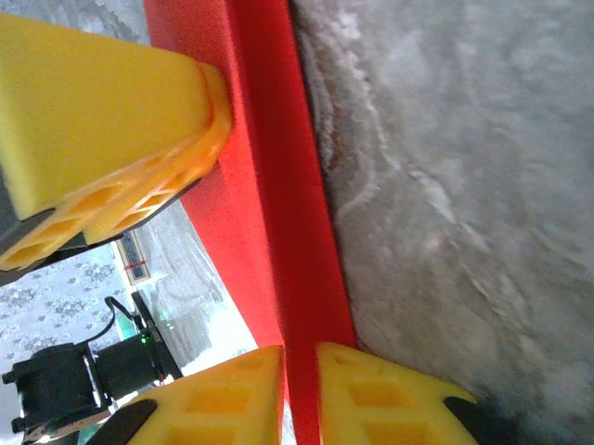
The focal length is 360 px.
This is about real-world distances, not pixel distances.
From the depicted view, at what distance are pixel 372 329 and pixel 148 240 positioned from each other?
26.1 centimetres

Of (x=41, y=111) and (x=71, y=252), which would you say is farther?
(x=71, y=252)

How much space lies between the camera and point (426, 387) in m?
0.066

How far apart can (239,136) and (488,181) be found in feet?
0.195

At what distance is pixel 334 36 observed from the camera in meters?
0.066

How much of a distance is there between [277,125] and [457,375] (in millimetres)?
59

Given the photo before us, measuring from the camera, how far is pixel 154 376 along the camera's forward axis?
16.81 inches

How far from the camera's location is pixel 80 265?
26.15 inches

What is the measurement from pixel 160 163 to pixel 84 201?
17 millimetres

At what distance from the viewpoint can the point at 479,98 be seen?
4.8 cm

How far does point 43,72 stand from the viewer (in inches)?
2.39

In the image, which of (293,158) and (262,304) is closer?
(293,158)

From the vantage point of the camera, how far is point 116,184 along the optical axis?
75 mm

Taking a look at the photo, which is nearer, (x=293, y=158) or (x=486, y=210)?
(x=486, y=210)

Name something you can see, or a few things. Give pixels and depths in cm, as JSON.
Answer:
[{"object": "paper", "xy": [278, 185], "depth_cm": 7.7}]

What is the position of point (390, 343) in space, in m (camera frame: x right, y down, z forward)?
(0.020, 0.026, 0.078)

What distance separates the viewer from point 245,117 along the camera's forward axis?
3.01 inches

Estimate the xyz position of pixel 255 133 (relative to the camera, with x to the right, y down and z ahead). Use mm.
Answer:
(-9, -19, 75)
